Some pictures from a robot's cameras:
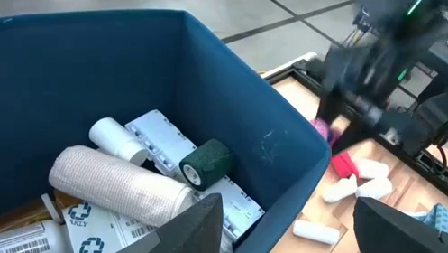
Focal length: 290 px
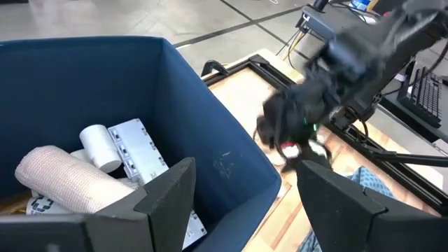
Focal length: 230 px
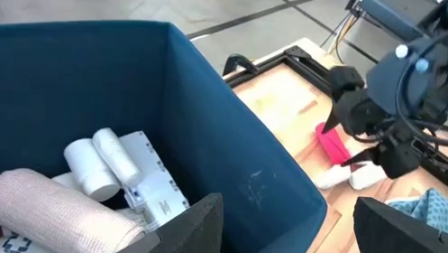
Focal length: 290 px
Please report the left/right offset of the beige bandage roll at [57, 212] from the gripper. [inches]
left by 8.6 inches

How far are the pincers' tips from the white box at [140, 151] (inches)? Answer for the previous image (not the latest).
11.5 inches

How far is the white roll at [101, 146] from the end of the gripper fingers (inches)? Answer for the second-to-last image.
12.4 inches

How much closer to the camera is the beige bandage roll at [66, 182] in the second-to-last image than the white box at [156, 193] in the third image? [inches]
1.9 inches

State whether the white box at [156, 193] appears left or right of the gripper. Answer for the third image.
left

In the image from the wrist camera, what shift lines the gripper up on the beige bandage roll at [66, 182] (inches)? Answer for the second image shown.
left by 8.7 inches / down by 4.5 inches

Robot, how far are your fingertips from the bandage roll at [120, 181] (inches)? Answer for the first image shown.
11.1 inches

